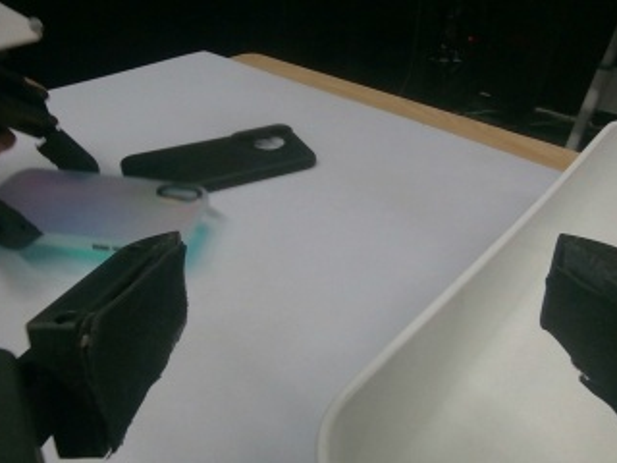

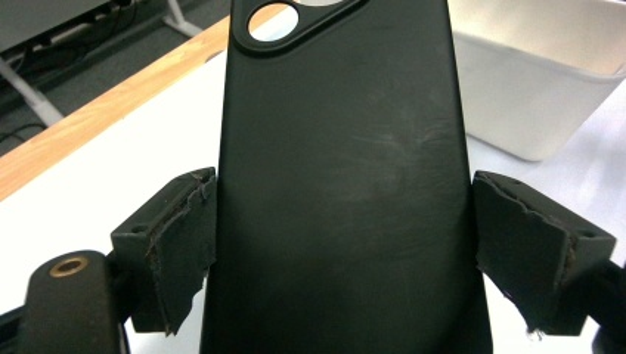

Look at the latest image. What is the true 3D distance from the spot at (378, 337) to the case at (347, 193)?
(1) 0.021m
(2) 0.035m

(2) 0.035m

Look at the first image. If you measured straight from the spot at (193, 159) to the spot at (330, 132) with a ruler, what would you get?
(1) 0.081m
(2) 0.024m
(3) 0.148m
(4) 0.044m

(3) 0.148m

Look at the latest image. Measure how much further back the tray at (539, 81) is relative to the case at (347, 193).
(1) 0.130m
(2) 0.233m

(1) 0.130m

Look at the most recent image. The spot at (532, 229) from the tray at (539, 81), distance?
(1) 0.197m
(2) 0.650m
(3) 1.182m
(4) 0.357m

(1) 0.197m

